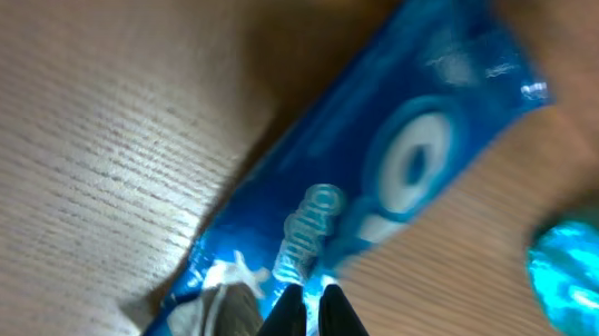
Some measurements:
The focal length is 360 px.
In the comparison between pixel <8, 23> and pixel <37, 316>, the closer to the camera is pixel <8, 23>.
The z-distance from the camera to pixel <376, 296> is 152 millimeters.
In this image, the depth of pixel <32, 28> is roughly 108 millimeters.
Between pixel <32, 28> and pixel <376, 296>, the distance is 153 millimeters.
